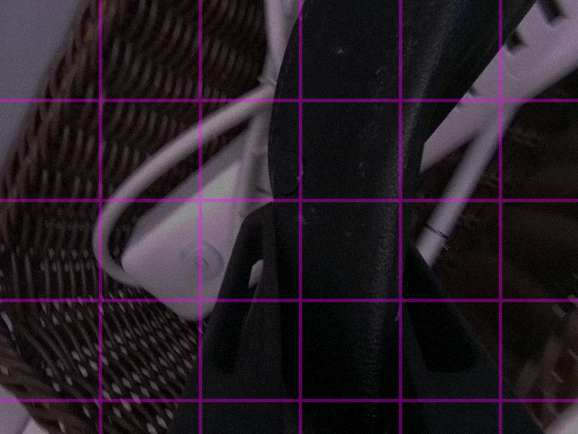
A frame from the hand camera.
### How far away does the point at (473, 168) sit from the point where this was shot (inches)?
8

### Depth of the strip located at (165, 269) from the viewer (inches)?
8

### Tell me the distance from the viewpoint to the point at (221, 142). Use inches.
8

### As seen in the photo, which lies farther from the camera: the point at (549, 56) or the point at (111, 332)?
point at (111, 332)

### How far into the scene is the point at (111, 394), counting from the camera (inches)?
8

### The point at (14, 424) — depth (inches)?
13

